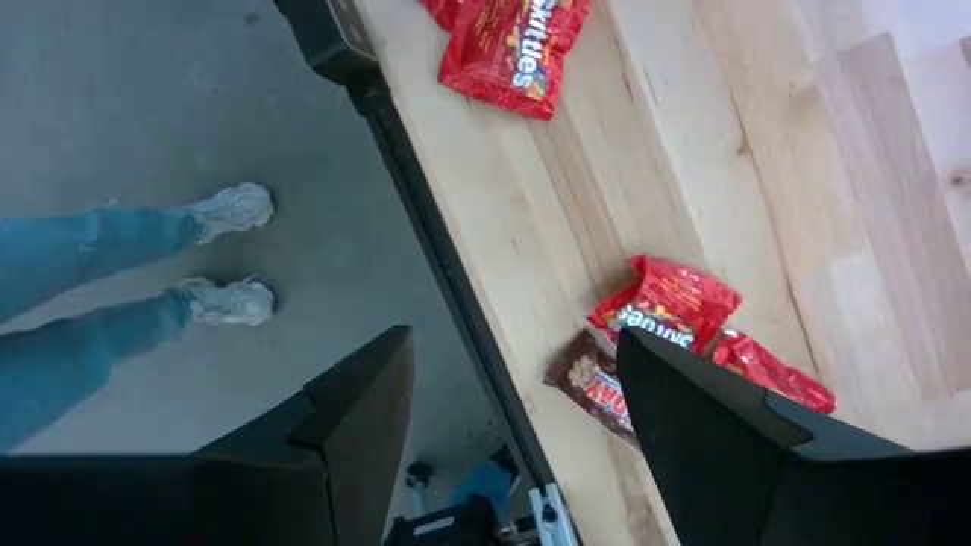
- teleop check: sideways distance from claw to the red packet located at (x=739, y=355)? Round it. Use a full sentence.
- The side-to-side move that centers the gripper on the red packet located at (x=739, y=355) is 15 cm right.
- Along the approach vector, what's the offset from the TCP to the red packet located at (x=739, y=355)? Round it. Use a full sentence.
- The gripper's remaining advance to be level with the red packet located at (x=739, y=355) is 17 cm.
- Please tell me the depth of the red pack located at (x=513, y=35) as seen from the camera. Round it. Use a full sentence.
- Seen from the camera, the red pack located at (x=513, y=35) lies at a depth of 28 cm.
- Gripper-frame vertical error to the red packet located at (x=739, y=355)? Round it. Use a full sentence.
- The gripper's vertical error to the red packet located at (x=739, y=355), expressed in its own frame, is 10 cm down.
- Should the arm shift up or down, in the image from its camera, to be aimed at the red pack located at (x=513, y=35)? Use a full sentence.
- As shown by the wrist cam, the gripper reaches the red pack located at (x=513, y=35) in aim by moving up.
